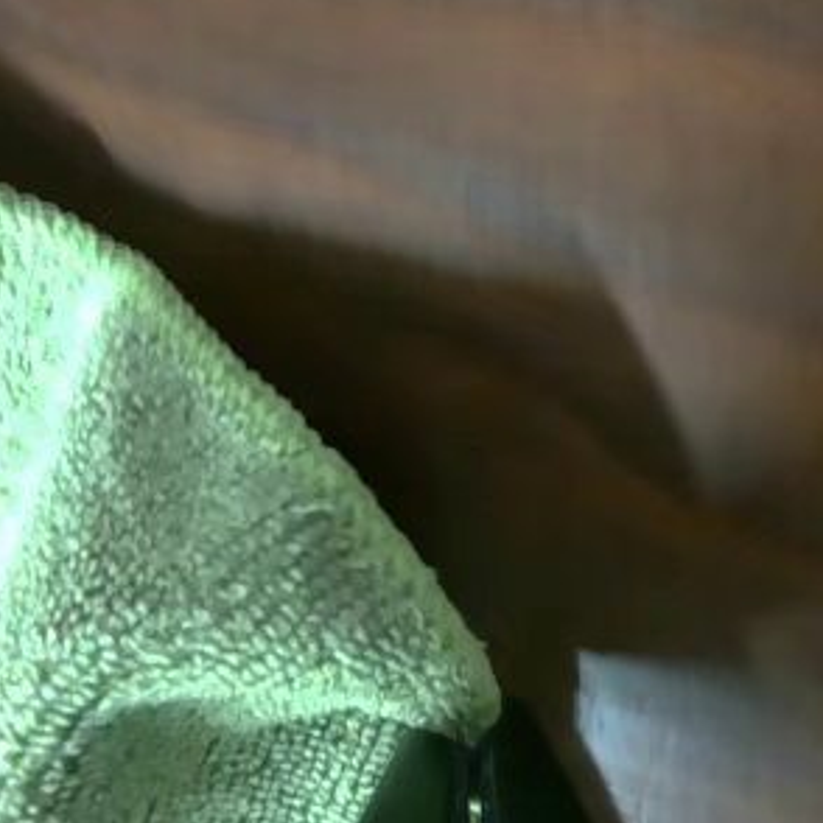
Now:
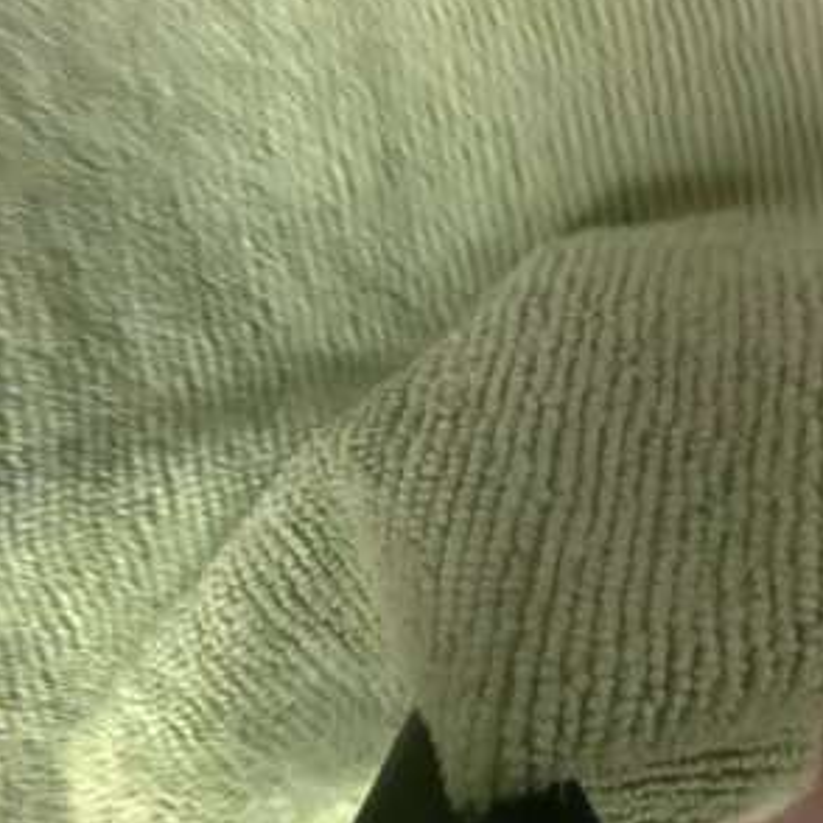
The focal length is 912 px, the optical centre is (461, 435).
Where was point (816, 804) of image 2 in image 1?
out of view
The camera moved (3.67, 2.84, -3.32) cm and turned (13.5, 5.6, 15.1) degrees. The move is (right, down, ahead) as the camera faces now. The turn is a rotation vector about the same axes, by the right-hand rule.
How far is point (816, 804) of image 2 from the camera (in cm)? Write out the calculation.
In image 1: out of view, so can't triangulate
Estimated depth ≈ 12.0 cm
